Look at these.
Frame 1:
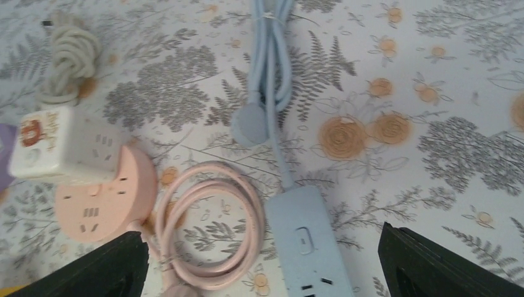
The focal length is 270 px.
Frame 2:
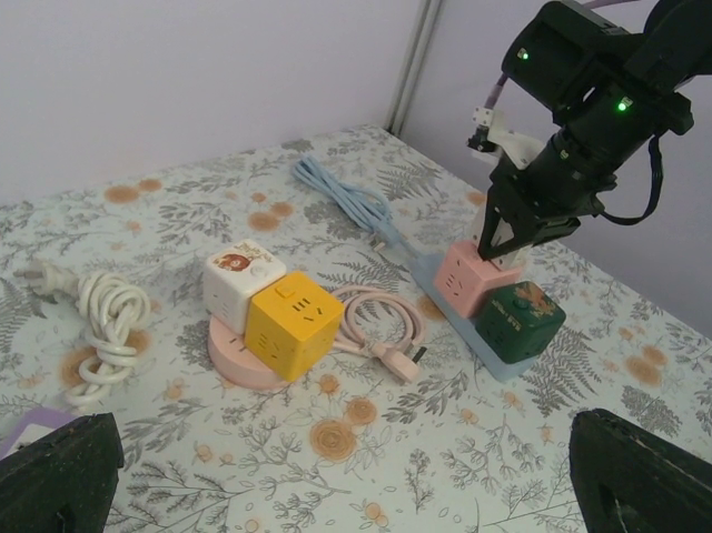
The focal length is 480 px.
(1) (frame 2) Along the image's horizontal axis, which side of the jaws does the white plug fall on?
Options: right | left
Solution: left
